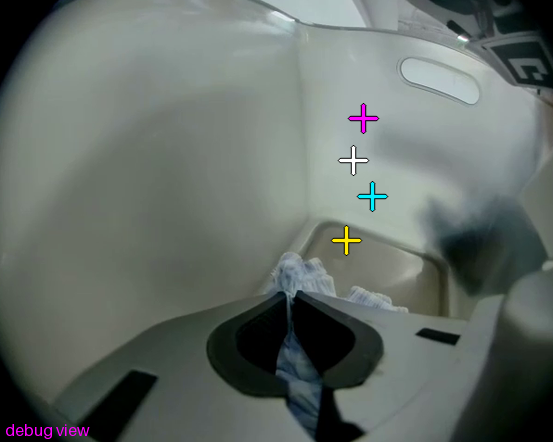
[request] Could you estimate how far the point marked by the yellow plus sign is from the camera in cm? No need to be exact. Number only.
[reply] 32
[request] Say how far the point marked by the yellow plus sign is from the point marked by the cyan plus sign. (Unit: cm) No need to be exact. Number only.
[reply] 13
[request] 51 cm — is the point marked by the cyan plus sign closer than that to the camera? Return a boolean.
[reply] true
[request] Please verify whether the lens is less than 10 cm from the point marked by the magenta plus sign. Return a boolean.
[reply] false
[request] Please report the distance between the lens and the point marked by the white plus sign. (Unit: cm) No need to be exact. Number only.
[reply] 28
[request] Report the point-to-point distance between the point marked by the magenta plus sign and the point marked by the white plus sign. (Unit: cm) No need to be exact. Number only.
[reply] 10
